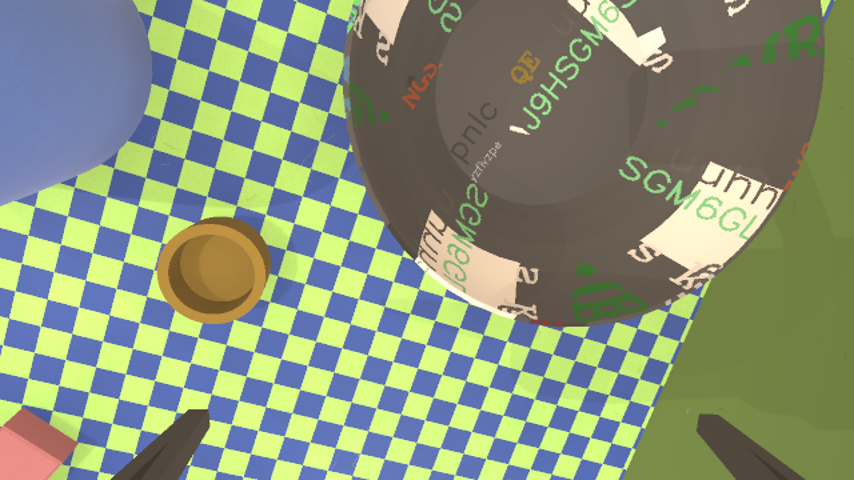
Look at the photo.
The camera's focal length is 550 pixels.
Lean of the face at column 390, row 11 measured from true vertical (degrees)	34
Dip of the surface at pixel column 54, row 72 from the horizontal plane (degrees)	87
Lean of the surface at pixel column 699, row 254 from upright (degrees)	27
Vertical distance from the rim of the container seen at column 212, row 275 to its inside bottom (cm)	1.2
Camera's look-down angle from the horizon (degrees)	75
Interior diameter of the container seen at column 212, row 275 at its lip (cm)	2.6
